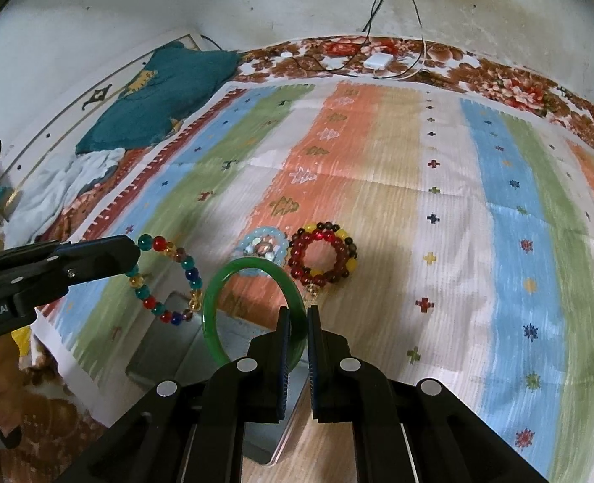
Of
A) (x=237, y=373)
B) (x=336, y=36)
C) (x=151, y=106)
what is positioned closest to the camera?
(x=237, y=373)

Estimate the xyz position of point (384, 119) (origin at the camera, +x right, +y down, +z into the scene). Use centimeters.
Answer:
(17.1, -24.4, 45.1)

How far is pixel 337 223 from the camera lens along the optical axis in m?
0.308

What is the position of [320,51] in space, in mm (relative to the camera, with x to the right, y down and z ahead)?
(80, -696, 758)

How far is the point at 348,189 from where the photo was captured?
1.116 ft

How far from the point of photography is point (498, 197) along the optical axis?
282 mm

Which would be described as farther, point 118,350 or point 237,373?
point 118,350

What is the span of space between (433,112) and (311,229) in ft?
1.323

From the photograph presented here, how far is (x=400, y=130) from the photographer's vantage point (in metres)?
0.420

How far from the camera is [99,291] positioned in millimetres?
304

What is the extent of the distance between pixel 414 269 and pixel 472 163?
23.9 centimetres

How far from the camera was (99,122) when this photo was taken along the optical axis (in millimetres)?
597

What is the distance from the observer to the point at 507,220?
25.7cm

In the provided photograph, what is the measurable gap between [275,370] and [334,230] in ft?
0.769

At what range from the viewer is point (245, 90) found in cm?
68.7

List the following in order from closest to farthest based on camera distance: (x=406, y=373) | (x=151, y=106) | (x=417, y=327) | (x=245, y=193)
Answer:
(x=406, y=373)
(x=417, y=327)
(x=245, y=193)
(x=151, y=106)

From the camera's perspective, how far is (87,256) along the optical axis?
9.6 cm

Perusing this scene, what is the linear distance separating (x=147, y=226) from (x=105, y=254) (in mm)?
310

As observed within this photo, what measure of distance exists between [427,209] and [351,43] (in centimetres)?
82.3

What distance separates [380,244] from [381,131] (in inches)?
10.06

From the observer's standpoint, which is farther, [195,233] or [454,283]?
[195,233]

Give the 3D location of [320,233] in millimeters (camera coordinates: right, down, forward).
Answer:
(27, -9, 298)

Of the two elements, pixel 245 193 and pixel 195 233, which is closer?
pixel 195 233
